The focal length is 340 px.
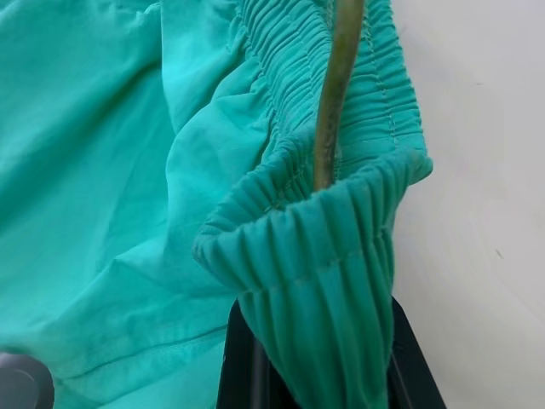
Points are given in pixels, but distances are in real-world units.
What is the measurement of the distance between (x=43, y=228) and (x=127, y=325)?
62mm

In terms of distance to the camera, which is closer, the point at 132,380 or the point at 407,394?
the point at 407,394

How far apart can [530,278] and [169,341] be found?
196mm

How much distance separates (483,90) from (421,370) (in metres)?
0.212

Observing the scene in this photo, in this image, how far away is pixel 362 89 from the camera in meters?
0.086

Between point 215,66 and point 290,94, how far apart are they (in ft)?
0.118

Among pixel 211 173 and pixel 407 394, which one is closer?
pixel 407 394

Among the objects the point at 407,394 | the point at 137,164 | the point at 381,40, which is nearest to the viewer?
the point at 407,394

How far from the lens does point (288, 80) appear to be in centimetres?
9.8

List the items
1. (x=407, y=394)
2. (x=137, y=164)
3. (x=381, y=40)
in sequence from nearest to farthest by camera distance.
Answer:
(x=407, y=394) → (x=381, y=40) → (x=137, y=164)

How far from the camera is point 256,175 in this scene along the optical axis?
0.216 feet

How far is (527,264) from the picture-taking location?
7.45 inches

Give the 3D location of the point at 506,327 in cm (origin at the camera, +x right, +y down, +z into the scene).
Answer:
(12.9, 6.8, 18.1)

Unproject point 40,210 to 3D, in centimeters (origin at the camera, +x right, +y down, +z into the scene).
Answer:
(-9.6, 0.3, 14.1)

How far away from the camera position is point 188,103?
116mm

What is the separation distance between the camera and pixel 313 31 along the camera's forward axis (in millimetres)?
94

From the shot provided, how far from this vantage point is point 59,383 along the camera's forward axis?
0.124 meters

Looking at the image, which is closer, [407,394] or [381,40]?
[407,394]

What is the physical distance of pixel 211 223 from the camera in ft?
0.215

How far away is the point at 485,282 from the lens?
184mm

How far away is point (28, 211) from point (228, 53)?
107 millimetres

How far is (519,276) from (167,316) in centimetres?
19.1

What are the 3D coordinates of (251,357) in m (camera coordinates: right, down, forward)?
(-0.003, 0.028, 0.061)
